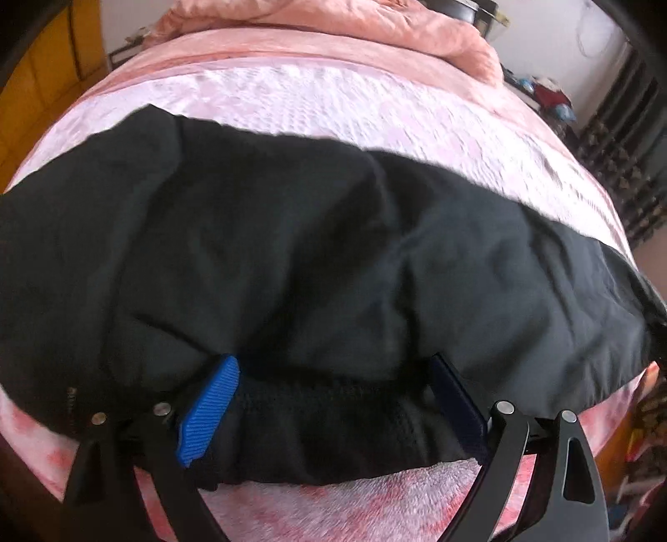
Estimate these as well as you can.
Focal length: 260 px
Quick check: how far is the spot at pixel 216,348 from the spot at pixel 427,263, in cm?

10.5 centimetres

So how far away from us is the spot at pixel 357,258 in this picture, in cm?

11.3 centimetres

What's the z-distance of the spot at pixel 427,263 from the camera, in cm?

11.8 centimetres

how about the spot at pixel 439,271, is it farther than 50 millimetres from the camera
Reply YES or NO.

YES

